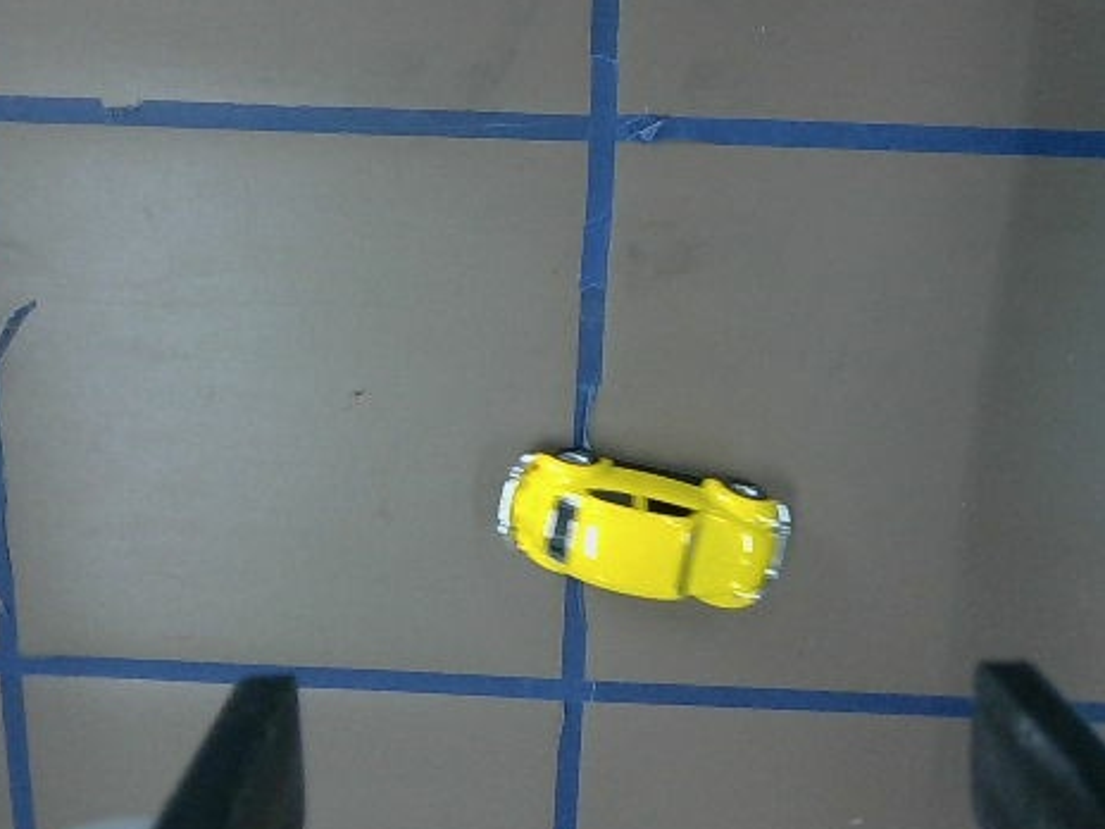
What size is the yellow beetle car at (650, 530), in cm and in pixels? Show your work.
True size ≈ 11.4 cm
Edges: (502, 501), (782, 557)
Apparent size = √((782 - 502)² + (557 - 501)²) = 286 px
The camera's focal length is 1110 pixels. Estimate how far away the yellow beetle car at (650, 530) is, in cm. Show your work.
Distance = focal length × true size / apparent size = 1110 × 11.4 / 286 = 44.2 cm
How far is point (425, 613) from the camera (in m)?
0.471
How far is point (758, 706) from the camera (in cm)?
47.5
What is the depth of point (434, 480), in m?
0.456
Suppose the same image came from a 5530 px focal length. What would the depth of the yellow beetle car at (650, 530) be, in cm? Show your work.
Distance = focal length × true size / apparent size = 5530 × 11.4 / 286 = 220.4 cm
